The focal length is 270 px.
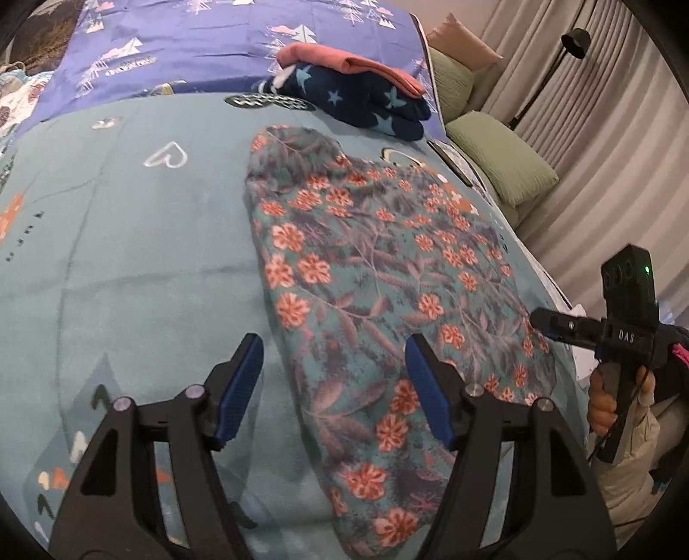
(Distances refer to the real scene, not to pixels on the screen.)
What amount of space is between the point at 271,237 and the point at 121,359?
0.358 feet

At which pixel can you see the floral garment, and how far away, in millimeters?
(379, 276), 156 millimeters

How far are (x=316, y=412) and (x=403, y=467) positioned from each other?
1.84 inches

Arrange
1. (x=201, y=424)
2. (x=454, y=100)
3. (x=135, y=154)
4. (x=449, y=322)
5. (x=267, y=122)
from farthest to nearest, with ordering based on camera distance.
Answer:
(x=454, y=100) → (x=267, y=122) → (x=135, y=154) → (x=449, y=322) → (x=201, y=424)

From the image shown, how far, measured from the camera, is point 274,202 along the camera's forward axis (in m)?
0.18

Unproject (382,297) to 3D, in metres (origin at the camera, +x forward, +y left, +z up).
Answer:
(0.144, -0.027, -0.014)

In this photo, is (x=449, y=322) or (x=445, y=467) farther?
(x=449, y=322)

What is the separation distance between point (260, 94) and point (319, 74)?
0.350ft

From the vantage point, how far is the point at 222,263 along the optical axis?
0.15 meters

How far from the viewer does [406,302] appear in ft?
0.48

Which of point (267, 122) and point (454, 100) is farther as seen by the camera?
point (454, 100)

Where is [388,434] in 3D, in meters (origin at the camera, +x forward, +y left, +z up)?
(0.097, -0.024, -0.069)

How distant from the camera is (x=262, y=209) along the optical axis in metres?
0.17

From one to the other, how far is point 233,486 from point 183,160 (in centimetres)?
24.1

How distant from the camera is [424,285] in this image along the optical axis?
0.16m

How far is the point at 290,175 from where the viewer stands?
202 millimetres

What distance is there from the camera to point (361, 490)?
7.9cm

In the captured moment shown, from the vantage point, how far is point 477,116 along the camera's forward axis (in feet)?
3.22
